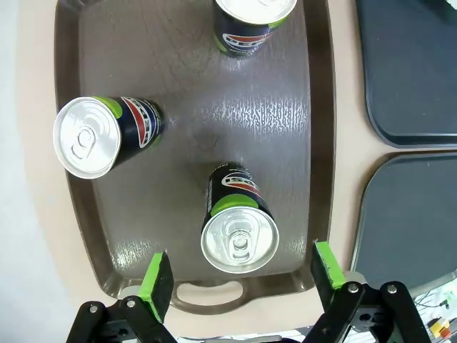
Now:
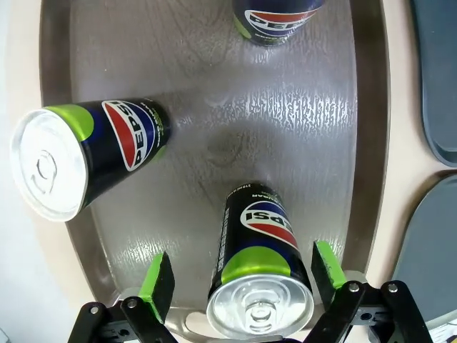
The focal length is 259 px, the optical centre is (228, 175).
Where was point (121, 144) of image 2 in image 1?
[137, 125]
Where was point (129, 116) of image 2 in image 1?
[140, 108]
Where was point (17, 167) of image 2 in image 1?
[58, 140]
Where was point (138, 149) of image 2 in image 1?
[146, 132]
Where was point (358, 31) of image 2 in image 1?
[310, 42]
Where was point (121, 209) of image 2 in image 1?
[120, 191]
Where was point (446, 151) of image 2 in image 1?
[393, 136]
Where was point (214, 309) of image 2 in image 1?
[206, 240]
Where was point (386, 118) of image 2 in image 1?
[333, 109]
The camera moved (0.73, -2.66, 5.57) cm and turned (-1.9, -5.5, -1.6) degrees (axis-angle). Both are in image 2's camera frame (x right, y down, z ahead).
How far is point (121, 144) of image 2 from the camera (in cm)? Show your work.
In image 1: (137, 125)
Lens distortion: too large to triangulate
Depth ~ 12.2 cm
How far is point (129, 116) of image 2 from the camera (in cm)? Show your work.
In image 1: (140, 108)
Lens distortion: too large to triangulate
Depth ~ 13.8 cm
